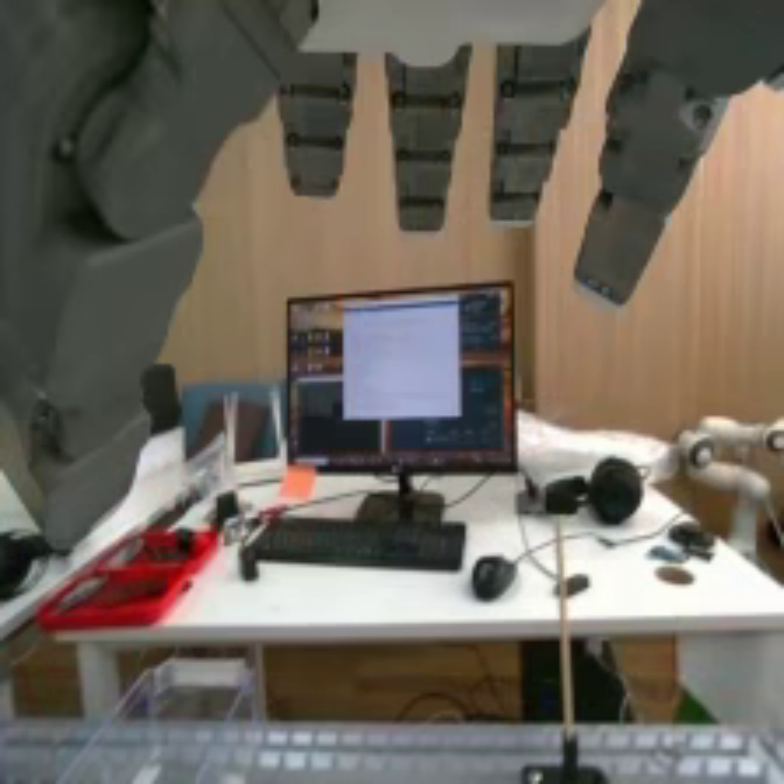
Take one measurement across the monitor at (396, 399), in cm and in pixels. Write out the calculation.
Real size ≈ 52.2 cm
Edges: (287, 402), (511, 397)
Size in pixels = √((511 - 287)² + (402 - 397)²) = 224 px
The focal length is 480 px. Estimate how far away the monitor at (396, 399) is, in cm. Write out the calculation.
Distance = focal length × real size / size in pixels = 480 × 52.2 / 224 = 111.9 cm
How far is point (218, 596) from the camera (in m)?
0.837
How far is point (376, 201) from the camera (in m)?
2.688
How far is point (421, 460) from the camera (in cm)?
108.4
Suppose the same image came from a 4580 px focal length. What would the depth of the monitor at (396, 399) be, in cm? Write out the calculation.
Distance = focal length × real size / size in pixels = 4580 × 52.2 / 224 = 1067.3 cm
